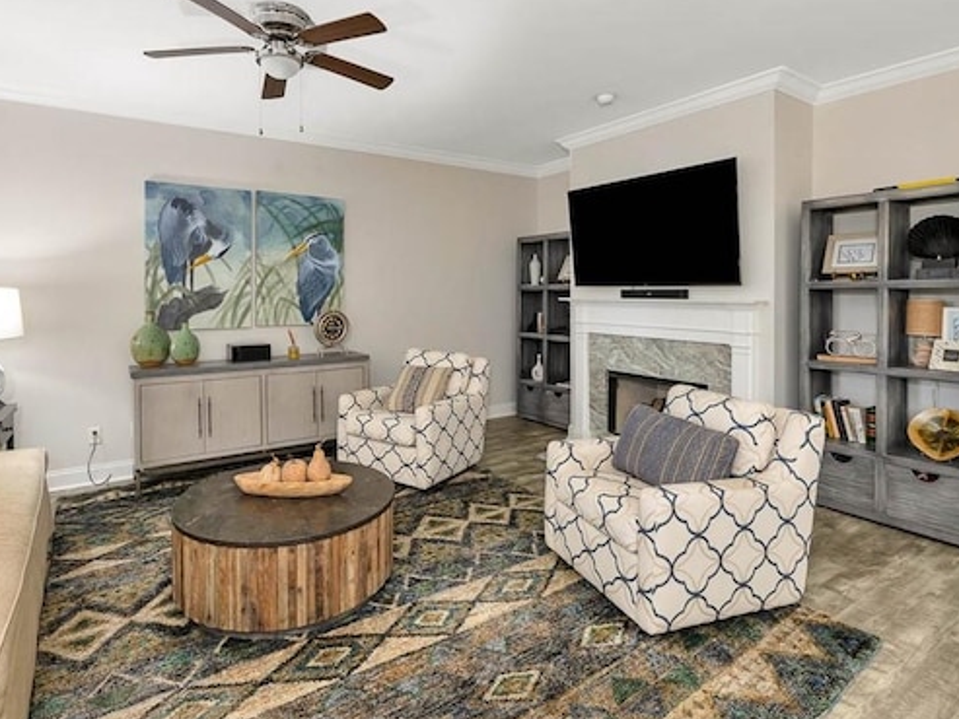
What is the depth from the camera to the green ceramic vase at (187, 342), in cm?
413.3
